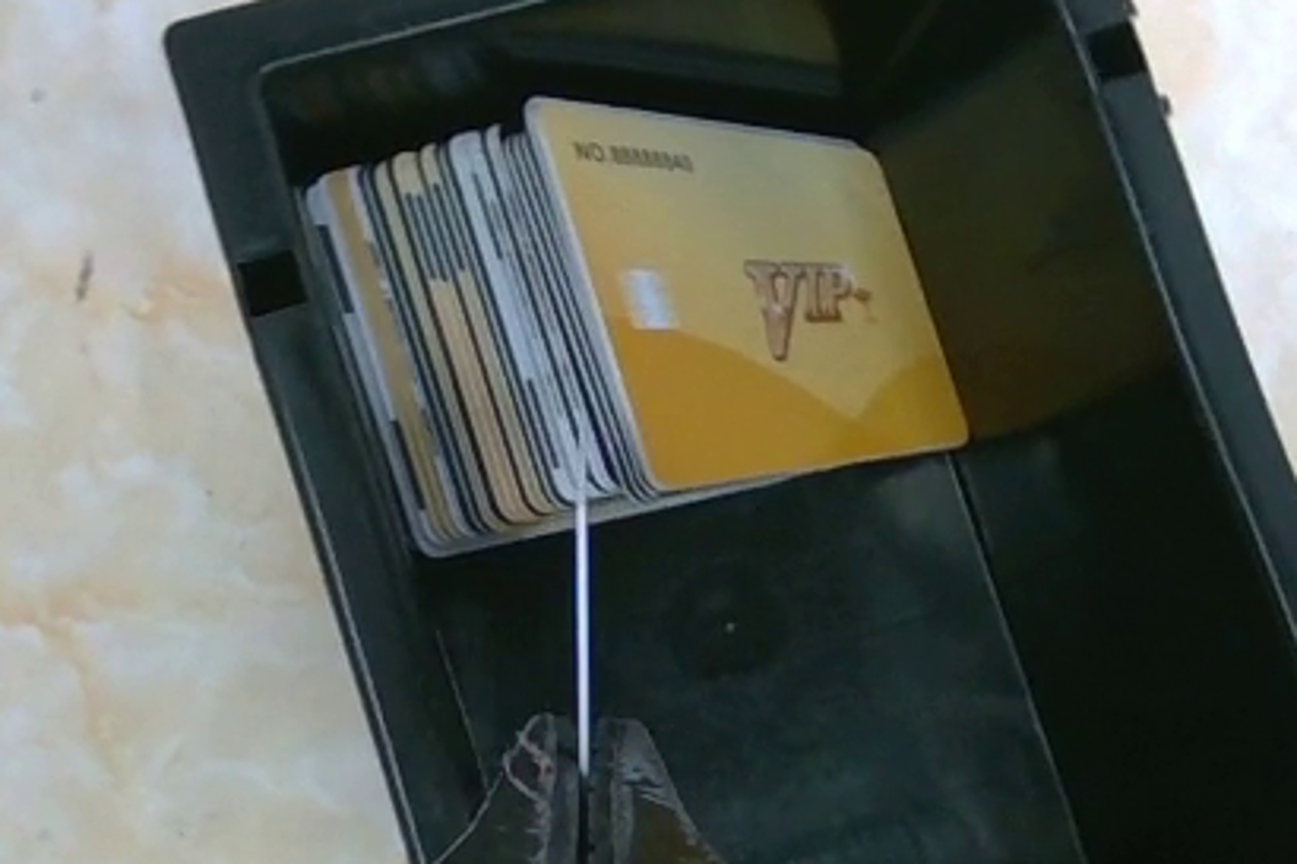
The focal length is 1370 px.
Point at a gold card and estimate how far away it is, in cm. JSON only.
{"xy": [738, 245], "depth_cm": 19.8}
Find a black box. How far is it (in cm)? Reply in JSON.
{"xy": [988, 659], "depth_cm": 24.4}
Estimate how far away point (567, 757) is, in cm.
13.3
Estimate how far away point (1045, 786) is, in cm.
24.2
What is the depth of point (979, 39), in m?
0.19
